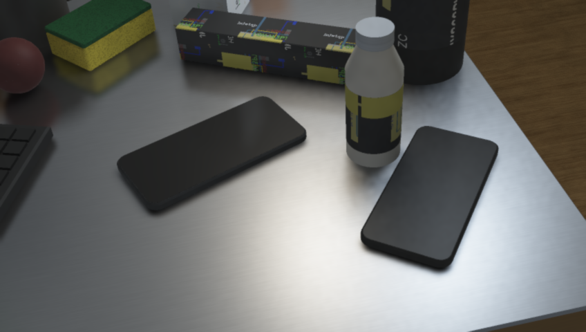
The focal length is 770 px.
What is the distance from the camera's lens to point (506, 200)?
61.7 cm

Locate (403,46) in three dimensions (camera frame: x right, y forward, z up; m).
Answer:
(0.104, 0.719, 0.112)

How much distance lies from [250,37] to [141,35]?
0.478 ft

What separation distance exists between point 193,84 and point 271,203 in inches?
7.64

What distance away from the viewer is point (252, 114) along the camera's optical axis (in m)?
0.709

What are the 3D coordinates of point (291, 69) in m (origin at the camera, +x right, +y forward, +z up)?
(-0.002, 0.758, 0.095)

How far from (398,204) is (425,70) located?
176 millimetres

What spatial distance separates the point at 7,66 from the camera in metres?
0.732

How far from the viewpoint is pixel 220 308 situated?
0.552m

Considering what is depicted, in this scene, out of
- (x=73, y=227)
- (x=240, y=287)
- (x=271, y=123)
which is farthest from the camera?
(x=271, y=123)

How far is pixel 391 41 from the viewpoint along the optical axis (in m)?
0.590

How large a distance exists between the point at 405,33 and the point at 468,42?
1575 mm

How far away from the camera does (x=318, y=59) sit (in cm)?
74.0

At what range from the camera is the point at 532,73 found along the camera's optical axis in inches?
81.90

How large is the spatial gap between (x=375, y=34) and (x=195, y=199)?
20.1 centimetres

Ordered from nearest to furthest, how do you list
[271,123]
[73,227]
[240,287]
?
1. [240,287]
2. [73,227]
3. [271,123]

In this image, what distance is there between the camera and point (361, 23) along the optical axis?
0.597 meters

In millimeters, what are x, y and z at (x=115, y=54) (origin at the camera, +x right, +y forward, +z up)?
(-188, 809, 118)

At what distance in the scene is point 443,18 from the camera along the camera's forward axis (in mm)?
695

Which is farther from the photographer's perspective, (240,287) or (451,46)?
(451,46)

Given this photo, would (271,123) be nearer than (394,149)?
No

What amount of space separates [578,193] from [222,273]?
1.345 meters

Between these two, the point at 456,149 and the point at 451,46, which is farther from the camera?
the point at 451,46
